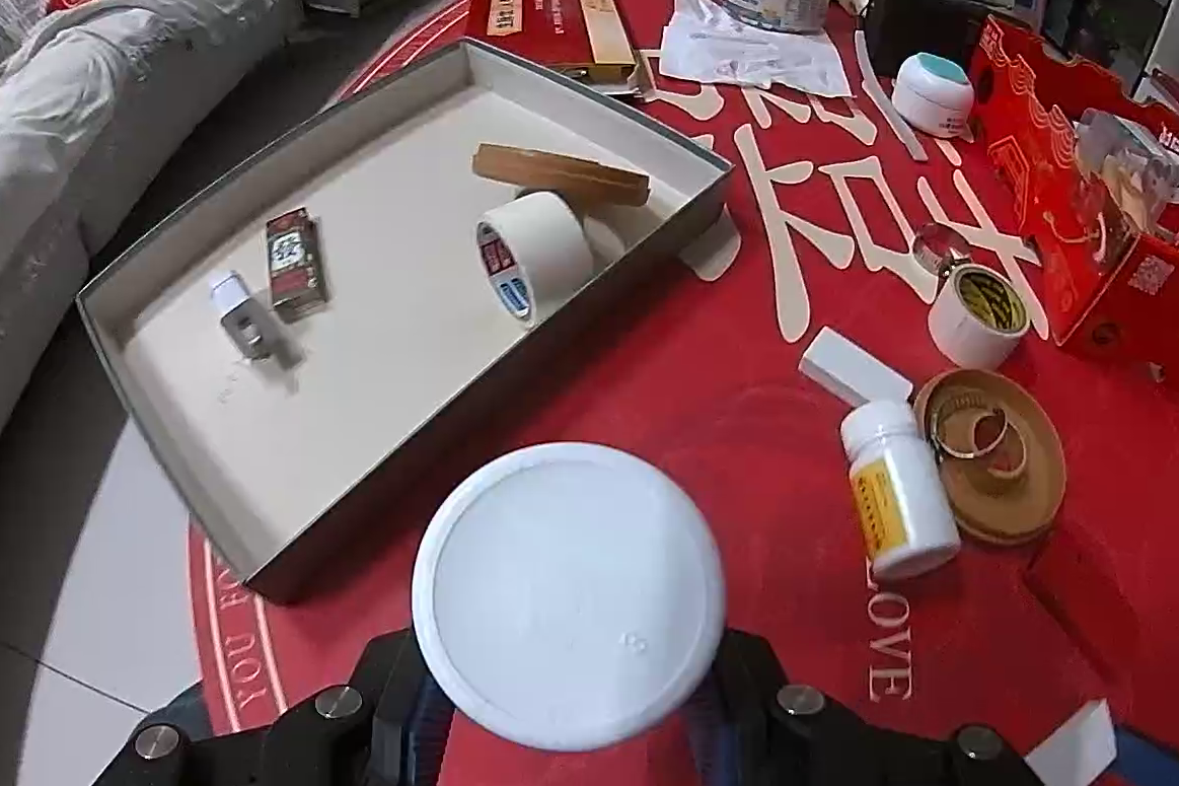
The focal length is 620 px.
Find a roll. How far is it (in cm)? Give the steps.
Location: (533, 244)
Opposite edges: (507, 202), (562, 302)
Span in pixels = sqrt((562 - 507)^2 + (302 - 202)^2) = 114 px
Physical span: about 4.6 cm
Distance = focal length * physical span / span in pixels = 620 * 4.6 / 114 = 25.0 cm
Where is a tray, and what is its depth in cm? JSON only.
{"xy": [280, 454], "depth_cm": 24.1}
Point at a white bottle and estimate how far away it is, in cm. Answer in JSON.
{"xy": [899, 501], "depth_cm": 19.3}
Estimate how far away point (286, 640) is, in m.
0.208
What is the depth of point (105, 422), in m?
0.780
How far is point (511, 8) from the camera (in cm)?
43.9
